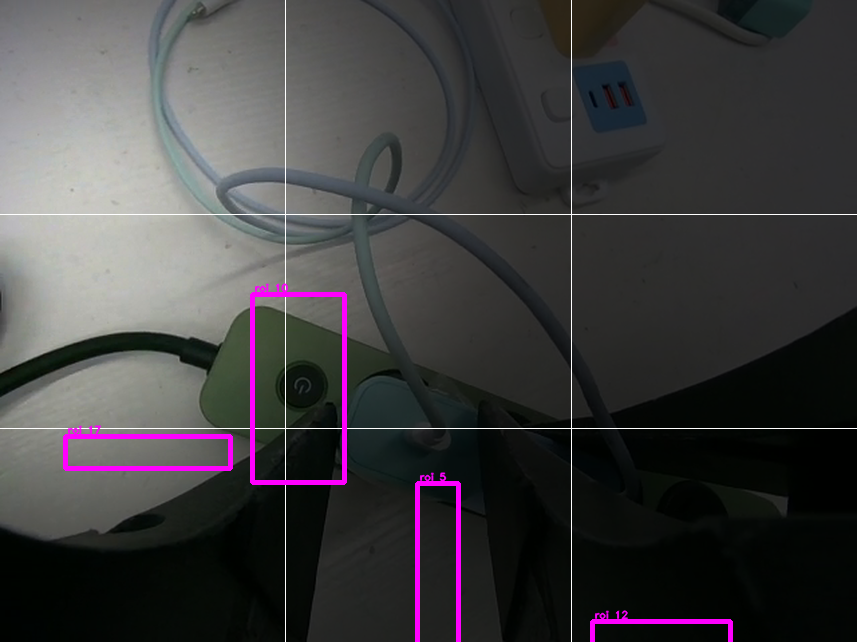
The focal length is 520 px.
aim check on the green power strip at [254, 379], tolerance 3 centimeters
no
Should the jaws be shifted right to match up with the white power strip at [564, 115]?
yes
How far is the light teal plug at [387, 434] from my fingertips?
0.9 centimeters
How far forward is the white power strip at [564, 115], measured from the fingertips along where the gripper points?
14.4 centimeters
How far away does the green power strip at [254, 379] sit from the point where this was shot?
17.9 centimeters
